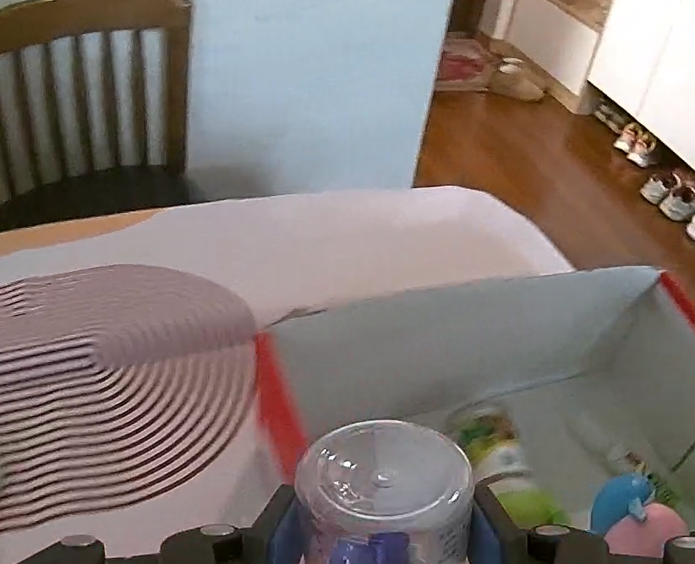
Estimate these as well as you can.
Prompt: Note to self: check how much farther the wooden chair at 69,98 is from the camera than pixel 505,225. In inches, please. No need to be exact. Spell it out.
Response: eighteen inches

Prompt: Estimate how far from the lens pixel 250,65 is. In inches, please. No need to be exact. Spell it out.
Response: forty-six inches

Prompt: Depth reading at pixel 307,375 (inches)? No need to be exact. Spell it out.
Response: fourteen inches

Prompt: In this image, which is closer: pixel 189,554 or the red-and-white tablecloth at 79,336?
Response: pixel 189,554

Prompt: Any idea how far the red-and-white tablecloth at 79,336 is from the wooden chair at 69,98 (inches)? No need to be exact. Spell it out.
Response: thirty-two inches

